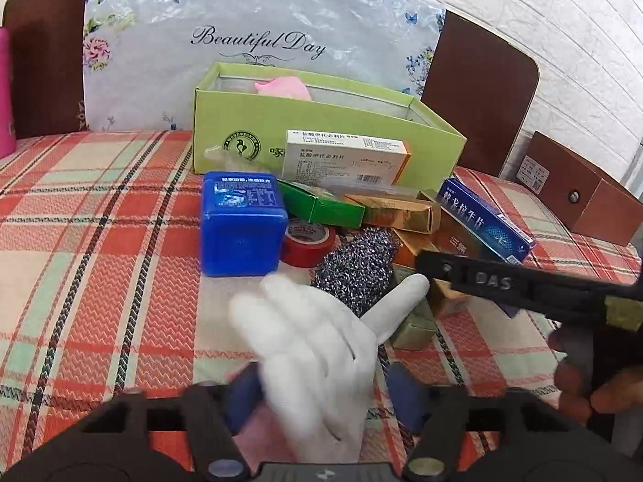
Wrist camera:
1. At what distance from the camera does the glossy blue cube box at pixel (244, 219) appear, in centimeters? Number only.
19.6
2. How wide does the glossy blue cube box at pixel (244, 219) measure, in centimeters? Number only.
5.3
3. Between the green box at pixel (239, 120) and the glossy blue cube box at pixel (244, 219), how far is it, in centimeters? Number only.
13.6
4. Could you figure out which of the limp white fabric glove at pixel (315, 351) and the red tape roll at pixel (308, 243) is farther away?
red tape roll
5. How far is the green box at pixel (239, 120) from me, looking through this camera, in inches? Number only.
10.7
